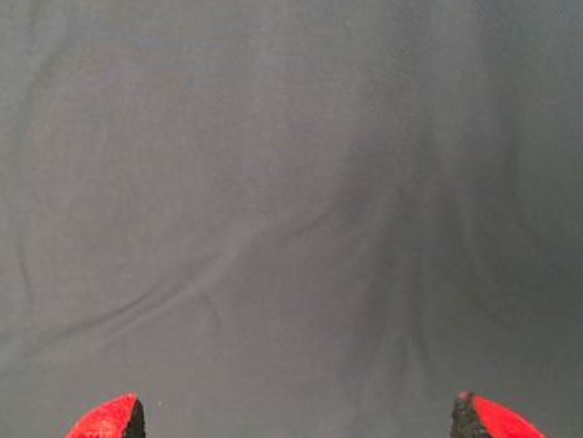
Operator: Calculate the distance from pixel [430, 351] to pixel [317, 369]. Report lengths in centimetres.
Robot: It's about 4.9 centimetres.
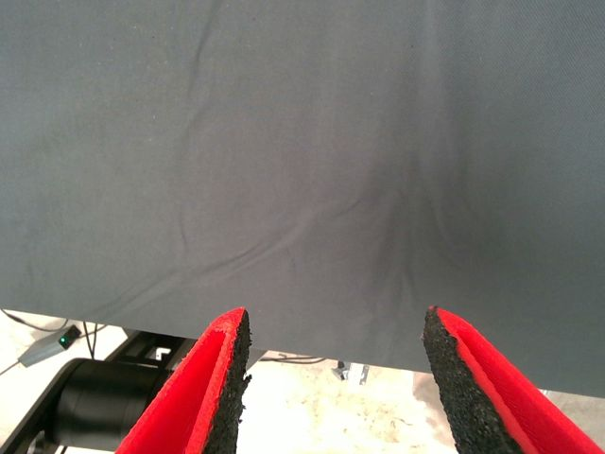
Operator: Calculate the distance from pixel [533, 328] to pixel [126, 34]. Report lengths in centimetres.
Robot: It's about 35.2 centimetres.
